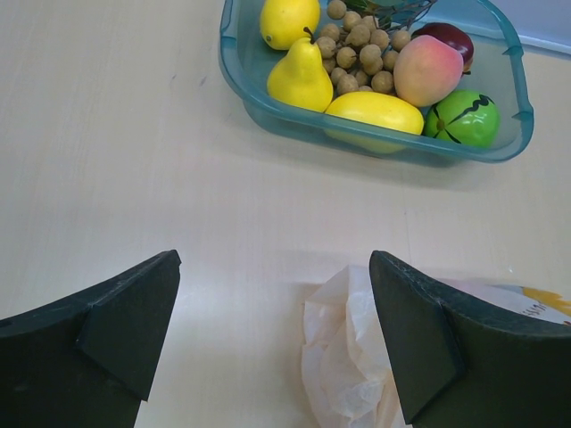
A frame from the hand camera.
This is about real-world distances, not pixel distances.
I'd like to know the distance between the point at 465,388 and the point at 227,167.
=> Roughly 34.1 cm.
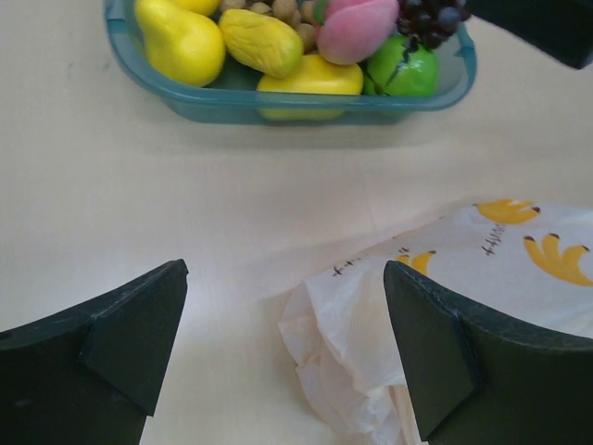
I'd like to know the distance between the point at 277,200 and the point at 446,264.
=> Roughly 17.5 cm.
